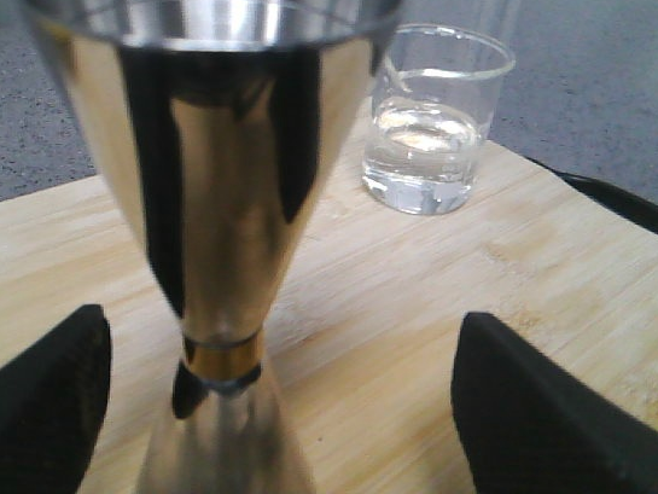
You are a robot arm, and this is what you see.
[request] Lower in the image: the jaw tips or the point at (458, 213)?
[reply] The jaw tips.
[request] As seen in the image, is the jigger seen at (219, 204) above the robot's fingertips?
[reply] Yes.
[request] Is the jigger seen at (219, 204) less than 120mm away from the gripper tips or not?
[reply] Yes.
